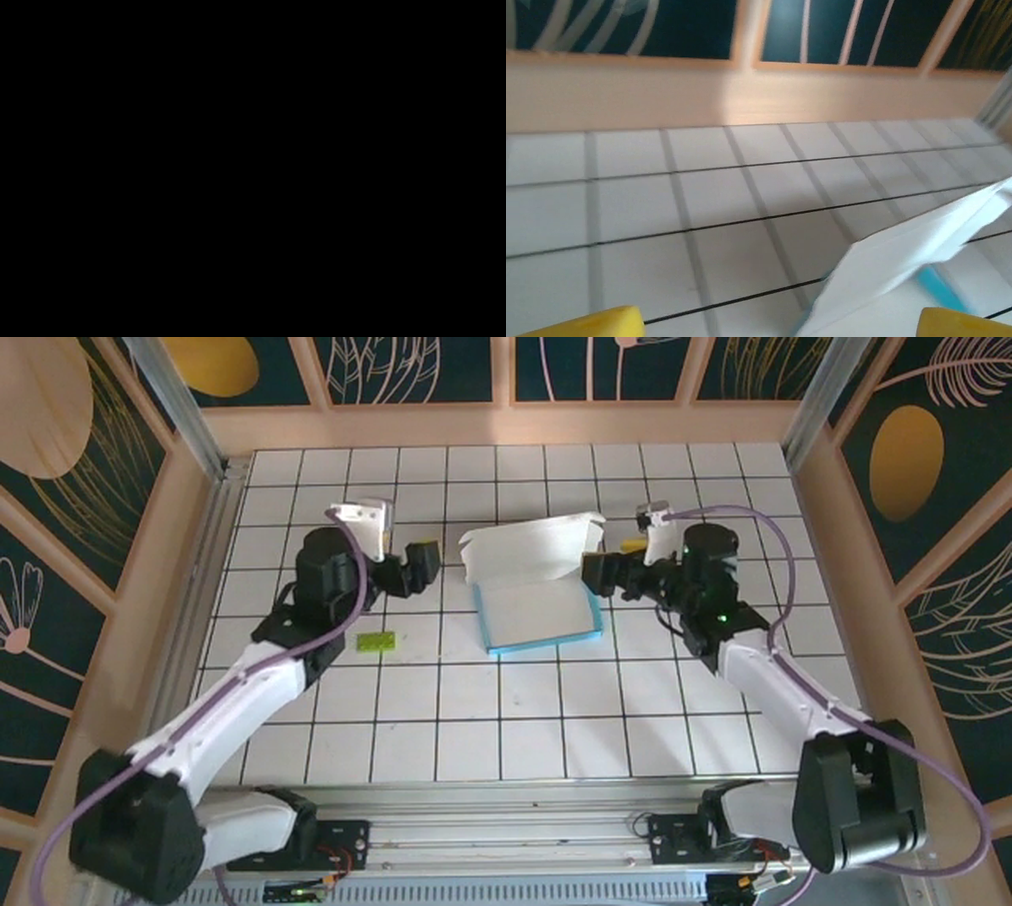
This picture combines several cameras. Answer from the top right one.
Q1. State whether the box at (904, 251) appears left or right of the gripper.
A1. right

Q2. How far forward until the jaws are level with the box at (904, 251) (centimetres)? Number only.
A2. 15.8

